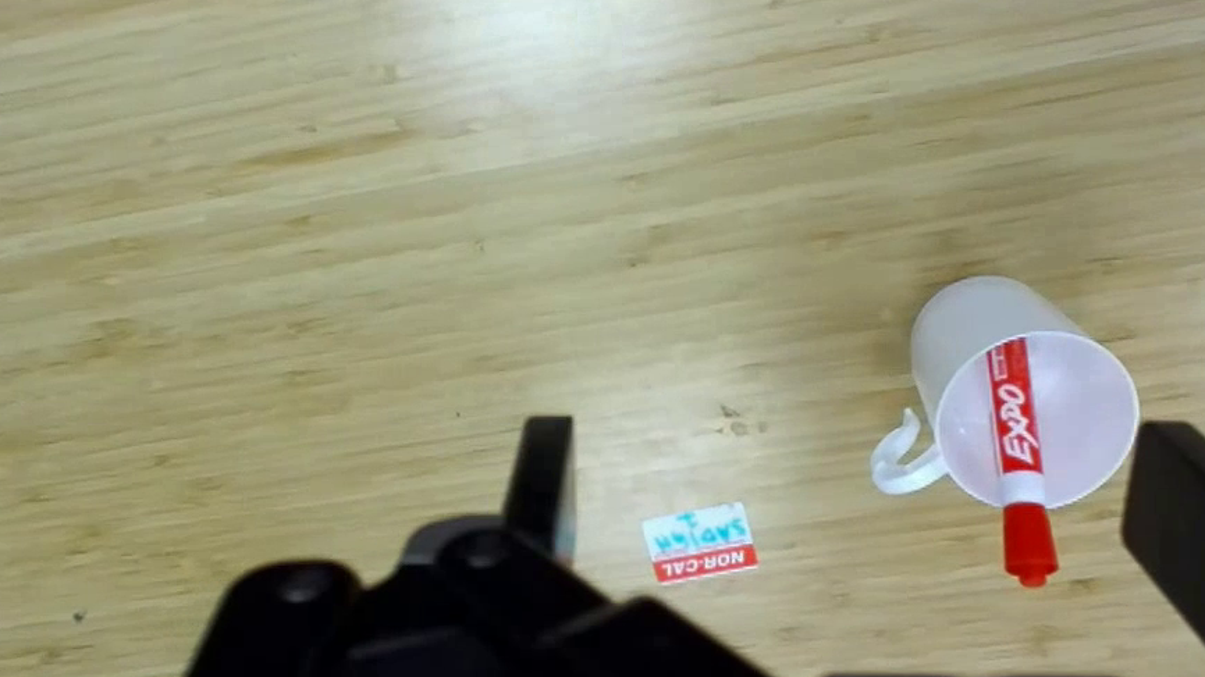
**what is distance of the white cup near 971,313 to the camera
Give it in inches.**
16.0 inches.

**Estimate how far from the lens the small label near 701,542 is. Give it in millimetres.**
504 millimetres.

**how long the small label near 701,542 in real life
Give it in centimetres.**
5.2 centimetres.

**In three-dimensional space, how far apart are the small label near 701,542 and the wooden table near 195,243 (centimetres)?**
27.7 centimetres.

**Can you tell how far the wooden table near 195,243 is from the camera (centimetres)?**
46.7 centimetres.

